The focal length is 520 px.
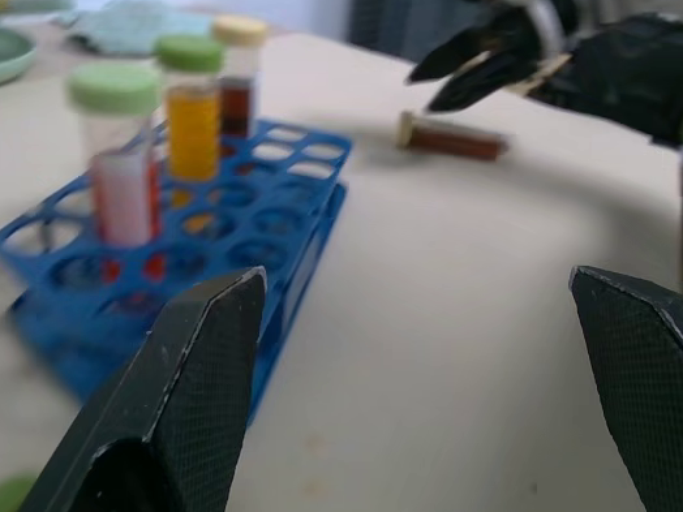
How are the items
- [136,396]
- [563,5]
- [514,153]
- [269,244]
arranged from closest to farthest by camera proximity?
1. [136,396]
2. [269,244]
3. [563,5]
4. [514,153]

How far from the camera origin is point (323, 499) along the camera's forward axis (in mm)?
188

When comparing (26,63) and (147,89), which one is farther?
(26,63)

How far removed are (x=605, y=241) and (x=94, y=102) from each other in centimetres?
34.9

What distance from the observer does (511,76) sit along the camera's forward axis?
0.401 metres

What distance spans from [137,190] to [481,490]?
7.38 inches

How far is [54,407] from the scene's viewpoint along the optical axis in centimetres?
20.9

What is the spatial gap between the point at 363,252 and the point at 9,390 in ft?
0.637

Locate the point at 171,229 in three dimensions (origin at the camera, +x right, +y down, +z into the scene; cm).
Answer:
(-8.0, -1.2, 24.6)

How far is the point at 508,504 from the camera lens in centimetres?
19.2

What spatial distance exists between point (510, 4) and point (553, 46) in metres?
0.046

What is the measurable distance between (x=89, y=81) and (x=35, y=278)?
7.9cm

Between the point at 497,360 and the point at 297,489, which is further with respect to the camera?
the point at 497,360

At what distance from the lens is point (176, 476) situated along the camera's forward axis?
0.062 metres

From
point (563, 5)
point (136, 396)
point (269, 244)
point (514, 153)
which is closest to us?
point (136, 396)

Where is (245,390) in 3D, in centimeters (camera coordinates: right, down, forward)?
(-1.7, 2.3, 9.1)

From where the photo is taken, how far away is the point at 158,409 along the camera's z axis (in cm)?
6.0

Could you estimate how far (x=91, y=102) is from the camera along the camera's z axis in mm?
197

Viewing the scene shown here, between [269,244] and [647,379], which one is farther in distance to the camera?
[269,244]

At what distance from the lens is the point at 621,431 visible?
3.26 inches

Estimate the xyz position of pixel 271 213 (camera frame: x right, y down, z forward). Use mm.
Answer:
(-36, -23, 275)

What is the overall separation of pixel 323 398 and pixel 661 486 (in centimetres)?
16.8

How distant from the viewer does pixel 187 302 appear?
0.078m
